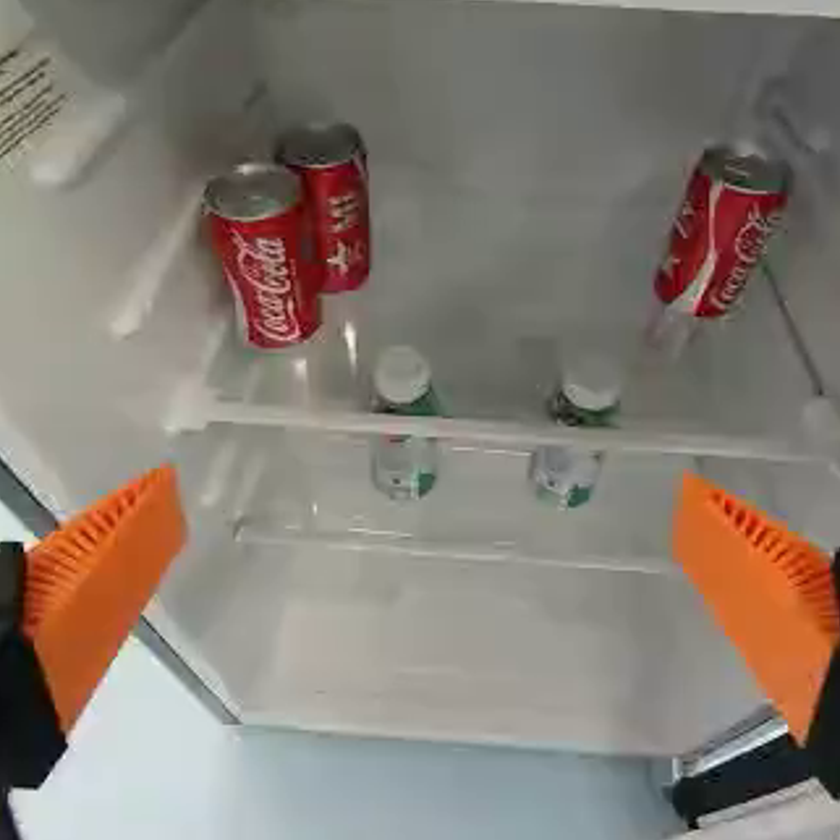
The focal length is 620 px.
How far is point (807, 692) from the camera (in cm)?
12.0
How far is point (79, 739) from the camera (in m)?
0.581
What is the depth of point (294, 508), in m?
0.538
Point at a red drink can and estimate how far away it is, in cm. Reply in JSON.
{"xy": [728, 218], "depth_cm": 37.1}
